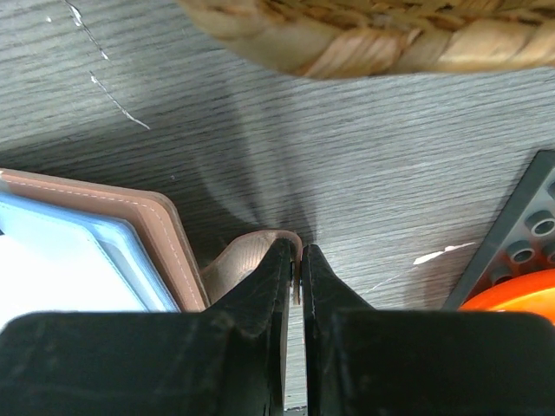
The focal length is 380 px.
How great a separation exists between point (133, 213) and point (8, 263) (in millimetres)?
61

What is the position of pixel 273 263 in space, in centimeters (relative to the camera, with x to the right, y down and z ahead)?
(-0.1, 1.7, 11.7)

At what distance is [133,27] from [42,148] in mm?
51

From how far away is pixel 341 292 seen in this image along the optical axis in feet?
0.303

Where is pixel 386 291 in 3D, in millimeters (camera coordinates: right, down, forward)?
(52, 40, 176)

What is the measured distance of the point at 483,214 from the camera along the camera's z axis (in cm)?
14.2

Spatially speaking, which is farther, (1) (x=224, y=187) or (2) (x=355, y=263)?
(2) (x=355, y=263)

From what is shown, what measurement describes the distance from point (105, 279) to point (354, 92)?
9.3cm

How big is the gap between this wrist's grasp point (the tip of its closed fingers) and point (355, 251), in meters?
0.026

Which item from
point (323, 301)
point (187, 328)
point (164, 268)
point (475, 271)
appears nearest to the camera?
point (187, 328)

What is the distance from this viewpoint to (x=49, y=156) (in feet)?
0.402

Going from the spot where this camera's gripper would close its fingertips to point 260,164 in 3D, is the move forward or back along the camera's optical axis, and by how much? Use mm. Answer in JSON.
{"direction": "back", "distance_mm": 24}

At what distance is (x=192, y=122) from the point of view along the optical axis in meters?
0.115

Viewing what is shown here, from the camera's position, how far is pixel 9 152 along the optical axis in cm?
12.2

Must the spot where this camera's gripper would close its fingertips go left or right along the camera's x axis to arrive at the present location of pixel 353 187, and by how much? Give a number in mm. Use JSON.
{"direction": "right", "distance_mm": 19}

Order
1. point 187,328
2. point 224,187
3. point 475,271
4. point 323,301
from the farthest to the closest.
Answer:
point 475,271
point 224,187
point 323,301
point 187,328

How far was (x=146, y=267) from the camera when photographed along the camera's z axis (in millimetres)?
105

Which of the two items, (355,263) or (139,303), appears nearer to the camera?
(139,303)

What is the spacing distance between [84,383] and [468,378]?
32 mm

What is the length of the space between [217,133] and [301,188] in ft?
0.114

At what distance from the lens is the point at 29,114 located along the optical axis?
113mm

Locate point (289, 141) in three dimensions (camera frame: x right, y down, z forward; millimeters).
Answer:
(4, -21, 120)

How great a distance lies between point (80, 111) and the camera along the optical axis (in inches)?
4.42

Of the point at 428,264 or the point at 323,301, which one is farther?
the point at 428,264

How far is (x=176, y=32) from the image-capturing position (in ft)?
0.320

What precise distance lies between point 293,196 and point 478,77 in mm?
69

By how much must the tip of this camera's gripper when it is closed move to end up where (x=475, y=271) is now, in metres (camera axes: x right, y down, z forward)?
(0.079, 0.010, 0.008)
